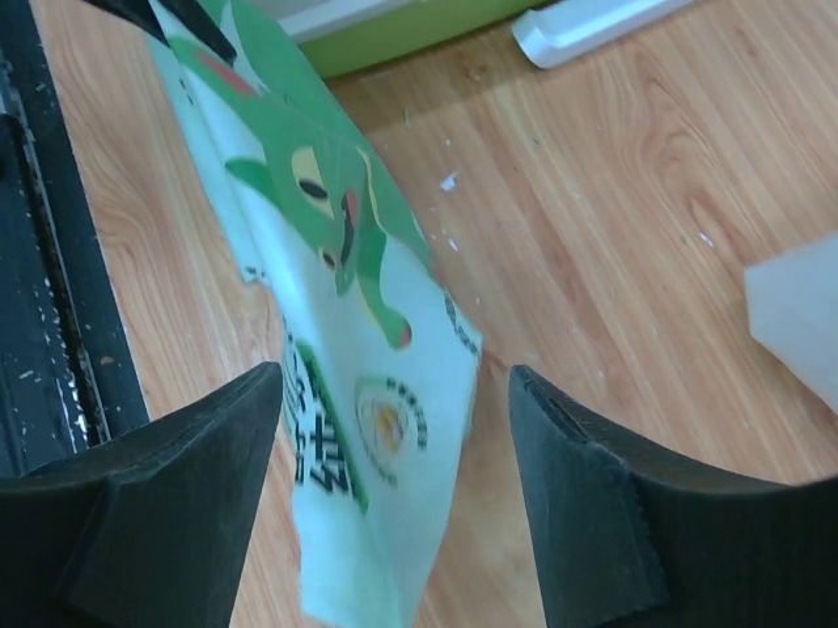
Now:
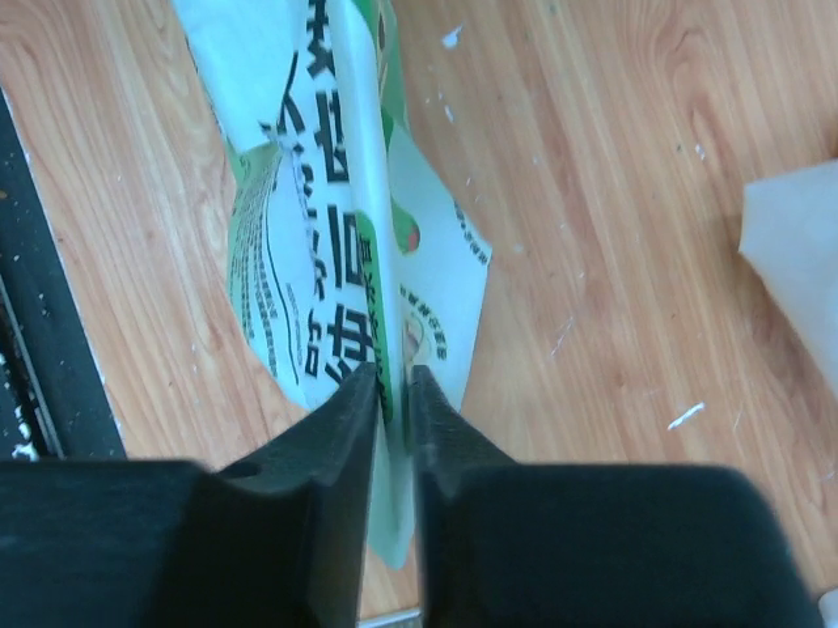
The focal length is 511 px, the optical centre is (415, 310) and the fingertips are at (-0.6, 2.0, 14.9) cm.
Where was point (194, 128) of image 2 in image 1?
[244, 289]
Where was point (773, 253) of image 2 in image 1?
[782, 335]
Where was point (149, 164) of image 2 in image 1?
[211, 322]
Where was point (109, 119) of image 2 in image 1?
[182, 291]
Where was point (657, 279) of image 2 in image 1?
[684, 369]
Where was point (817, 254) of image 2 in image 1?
[822, 334]
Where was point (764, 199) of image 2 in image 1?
[763, 282]
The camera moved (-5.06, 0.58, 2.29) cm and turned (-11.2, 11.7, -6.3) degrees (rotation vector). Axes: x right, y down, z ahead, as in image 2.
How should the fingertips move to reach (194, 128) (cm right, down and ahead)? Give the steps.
Same point in image 1: (244, 289)
Lens distortion: small
Without the rotation = (244, 289) rotated by (11.2, -11.7, 6.3) degrees = (119, 152)
Shift in x = 119 - 194 = -75 px
Pixels from centre = 119 - 415 = -296 px
Depth = (focal length · move right - pixels from centre · move ahead) / shift = (511 · (-5.06) - (-296) · 2.29) / (-75) = (-2585.66 - (-677.84)) / (-75) = -1907.82 / (-75) = 25.4 cm
Right of the camera = (x - centre x) · depth / focal length = (194 - 415) · 25.4 / 511 = -11.0 cm
Down from the camera = (y - centre y) · depth / focal length = (128 - 310) · 25.4 / 511 = -9.0 cm
From the fingertips = (right, down, depth) - fingertips = (-11.0, -9.0, 25.4) - (-0.6, 2.0, 14.9) = (-10.4, -11.0, 10.5) cm
Would the fingertips close on that exact spot? no
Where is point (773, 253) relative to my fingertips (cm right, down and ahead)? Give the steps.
Same point in image 1: (782, 335)
Lens distortion: small
Without the rotation = (782, 335) rotated by (11.2, -11.7, 6.3) degrees = (644, 268)
Shift in x = 644 - 773 = -129 px
Pixels from centre = 644 - 415 = 229 px
Depth = (focal length · move right - pixels from centre · move ahead) / shift = (511 · (-5.06) - 229 · 2.29) / (-129) = (-2585.66 - 524.41) / (-129) = -3110.07 / (-129) = 24.1 cm
Right of the camera ≈ 17.1 cm
Down from the camera ≈ -2.7 cm
From the fingertips = (right, down, depth) - fingertips = (17.1, -2.7, 24.1) - (-0.6, 2.0, 14.9) = (17.7, -4.7, 9.2) cm
Would the fingertips close on that exact spot? no
